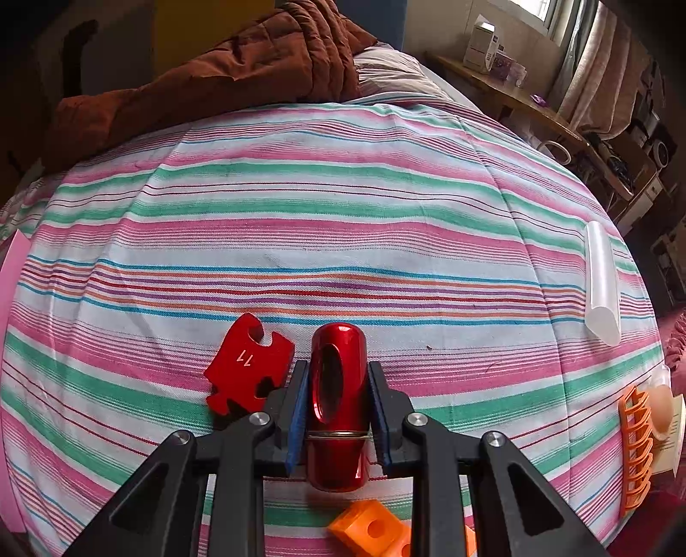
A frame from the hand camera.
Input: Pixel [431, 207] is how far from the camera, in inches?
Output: I'd estimate 7.1 in.
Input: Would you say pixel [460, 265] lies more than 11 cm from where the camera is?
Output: Yes.
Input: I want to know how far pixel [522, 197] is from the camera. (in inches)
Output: The depth is 8.3 in.
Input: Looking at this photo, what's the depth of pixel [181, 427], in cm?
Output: About 10.0 cm.
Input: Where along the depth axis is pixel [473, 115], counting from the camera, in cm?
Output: About 28.9 cm from the camera.
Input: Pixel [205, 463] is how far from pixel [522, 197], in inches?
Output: About 12.6 in apart.
